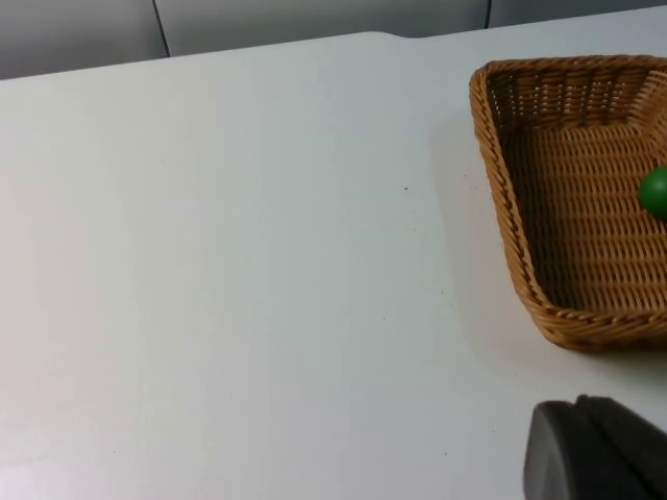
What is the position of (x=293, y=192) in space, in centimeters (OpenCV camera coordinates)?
(-4.1, -6.4, 58.7)

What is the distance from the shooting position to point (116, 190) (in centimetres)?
59.9

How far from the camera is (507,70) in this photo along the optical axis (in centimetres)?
58.3

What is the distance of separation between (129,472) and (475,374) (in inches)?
9.61

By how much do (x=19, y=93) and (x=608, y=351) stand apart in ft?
2.12

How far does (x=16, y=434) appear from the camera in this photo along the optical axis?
44.4cm

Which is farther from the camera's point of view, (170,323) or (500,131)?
(500,131)

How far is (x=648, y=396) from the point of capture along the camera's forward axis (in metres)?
0.44

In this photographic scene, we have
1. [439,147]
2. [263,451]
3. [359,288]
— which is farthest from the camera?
[439,147]

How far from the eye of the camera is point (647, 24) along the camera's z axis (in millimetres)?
742

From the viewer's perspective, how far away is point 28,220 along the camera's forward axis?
0.58m

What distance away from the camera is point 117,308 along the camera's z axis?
509mm

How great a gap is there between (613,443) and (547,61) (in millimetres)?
543

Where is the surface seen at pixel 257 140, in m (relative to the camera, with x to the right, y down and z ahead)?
(-0.079, -0.121, 0.638)

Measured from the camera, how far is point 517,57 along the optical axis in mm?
710

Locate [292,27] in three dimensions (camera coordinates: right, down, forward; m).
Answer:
(-0.056, -0.291, 0.800)

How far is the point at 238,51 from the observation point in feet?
2.44

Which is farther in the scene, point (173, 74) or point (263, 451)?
point (173, 74)

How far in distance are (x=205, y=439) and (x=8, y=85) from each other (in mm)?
507

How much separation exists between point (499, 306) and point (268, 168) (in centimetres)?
25.6

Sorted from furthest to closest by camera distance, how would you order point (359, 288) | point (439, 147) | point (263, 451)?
point (439, 147), point (359, 288), point (263, 451)

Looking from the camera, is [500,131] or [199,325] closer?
[199,325]

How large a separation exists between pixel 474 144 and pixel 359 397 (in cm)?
29.3
